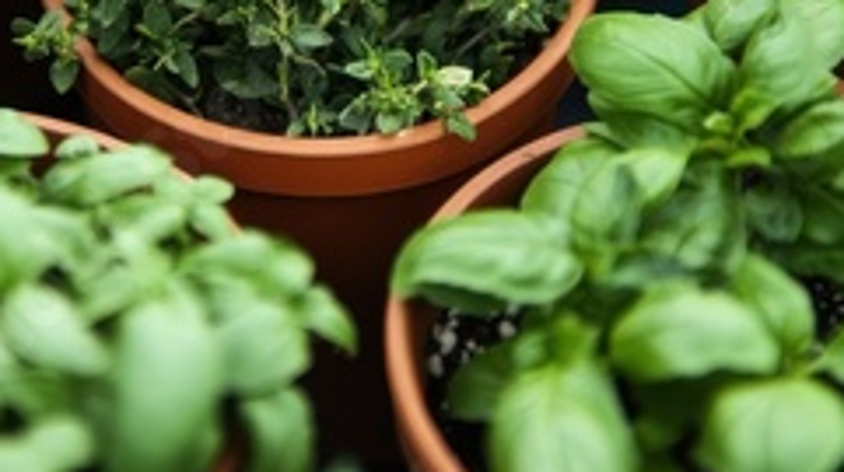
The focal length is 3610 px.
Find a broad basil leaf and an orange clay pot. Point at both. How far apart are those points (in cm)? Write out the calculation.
Broad basil leaf: pixel (565, 470), depth: about 72.8 cm
Orange clay pot: pixel (337, 190), depth: about 85.4 cm
Difference in the image plane: about 6.7 cm
Depth difference = 85.4 - 72.8 = 12.6 cm
Straight-line distance = sqrt(difference in the image plane^2 + depth difference^2) = sqrt(6.7^2 + 12.6^2) = 14.3 cm
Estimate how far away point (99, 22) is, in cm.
86.5
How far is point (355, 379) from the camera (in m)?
0.895
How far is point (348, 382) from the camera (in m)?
0.895
